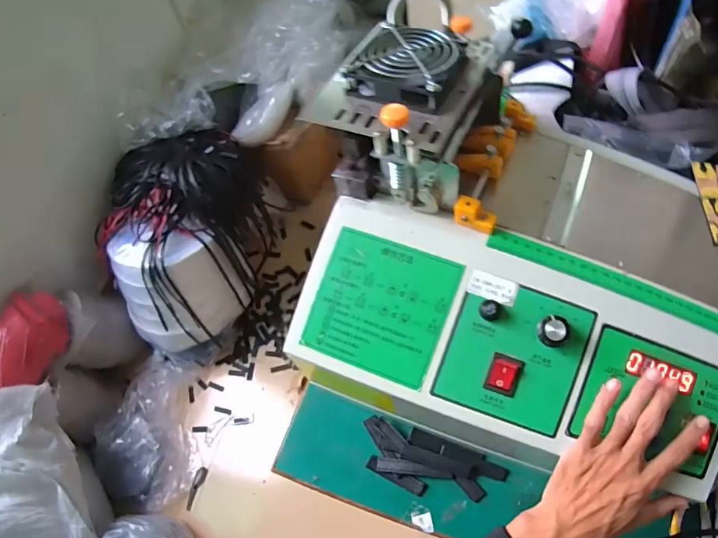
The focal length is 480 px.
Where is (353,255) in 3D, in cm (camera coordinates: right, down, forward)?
(-0.5, -1.2, 41.8)

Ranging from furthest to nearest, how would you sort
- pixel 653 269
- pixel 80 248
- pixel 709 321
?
pixel 80 248
pixel 653 269
pixel 709 321

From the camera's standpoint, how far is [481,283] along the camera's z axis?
383 millimetres

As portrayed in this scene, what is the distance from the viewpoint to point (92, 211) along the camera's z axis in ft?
3.915

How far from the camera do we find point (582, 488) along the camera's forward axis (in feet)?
1.002

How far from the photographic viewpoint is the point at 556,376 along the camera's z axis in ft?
1.152

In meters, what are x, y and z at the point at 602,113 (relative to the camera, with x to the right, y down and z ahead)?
(0.292, -0.208, 0.523)

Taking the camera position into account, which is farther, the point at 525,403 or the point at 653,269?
the point at 653,269

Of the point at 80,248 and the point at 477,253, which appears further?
the point at 80,248

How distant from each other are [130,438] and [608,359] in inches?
47.63

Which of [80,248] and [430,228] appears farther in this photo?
[80,248]

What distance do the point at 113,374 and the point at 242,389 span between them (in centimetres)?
39.7

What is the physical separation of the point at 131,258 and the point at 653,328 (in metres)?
1.086

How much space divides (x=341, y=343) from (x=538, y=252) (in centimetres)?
18.4

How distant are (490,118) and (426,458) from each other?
0.354m

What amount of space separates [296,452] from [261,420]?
0.767 metres

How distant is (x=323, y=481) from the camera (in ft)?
1.552

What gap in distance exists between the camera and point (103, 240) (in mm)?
1107

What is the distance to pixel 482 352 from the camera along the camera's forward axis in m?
0.370

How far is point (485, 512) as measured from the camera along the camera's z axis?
0.434 metres

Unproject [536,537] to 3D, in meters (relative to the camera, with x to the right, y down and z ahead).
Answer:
(0.132, 0.205, 0.306)

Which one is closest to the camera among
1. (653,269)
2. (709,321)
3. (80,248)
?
(709,321)

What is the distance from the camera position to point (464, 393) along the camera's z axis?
0.368 metres
